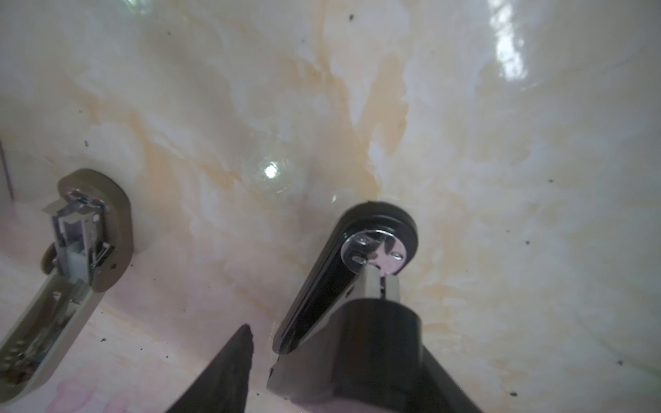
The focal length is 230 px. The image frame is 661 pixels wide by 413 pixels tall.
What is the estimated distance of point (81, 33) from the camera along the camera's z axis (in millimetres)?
76

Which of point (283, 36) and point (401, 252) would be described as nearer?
point (283, 36)

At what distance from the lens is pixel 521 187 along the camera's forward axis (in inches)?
3.39

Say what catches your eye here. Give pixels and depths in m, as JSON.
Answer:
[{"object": "stapler", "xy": [375, 246], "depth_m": 0.101}]

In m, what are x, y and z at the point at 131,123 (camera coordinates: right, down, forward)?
(-0.076, -0.031, 0.092)

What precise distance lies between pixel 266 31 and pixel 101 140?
0.086 m

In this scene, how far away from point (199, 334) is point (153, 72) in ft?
0.645

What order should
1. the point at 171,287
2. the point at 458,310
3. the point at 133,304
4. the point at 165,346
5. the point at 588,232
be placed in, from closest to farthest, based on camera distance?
the point at 588,232, the point at 458,310, the point at 171,287, the point at 133,304, the point at 165,346

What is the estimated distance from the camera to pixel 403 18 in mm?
63

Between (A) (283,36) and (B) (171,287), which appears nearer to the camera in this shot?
(A) (283,36)

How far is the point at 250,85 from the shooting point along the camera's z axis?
0.078m

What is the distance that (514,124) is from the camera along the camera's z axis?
2.92 inches

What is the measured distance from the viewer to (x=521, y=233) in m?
0.098

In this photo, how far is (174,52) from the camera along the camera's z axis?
7.5 centimetres

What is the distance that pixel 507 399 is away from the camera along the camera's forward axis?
7.59 inches

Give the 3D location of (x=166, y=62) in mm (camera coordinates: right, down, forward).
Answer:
(-52, -45, 77)

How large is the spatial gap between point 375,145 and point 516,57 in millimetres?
44

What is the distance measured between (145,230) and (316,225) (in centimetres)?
9.9
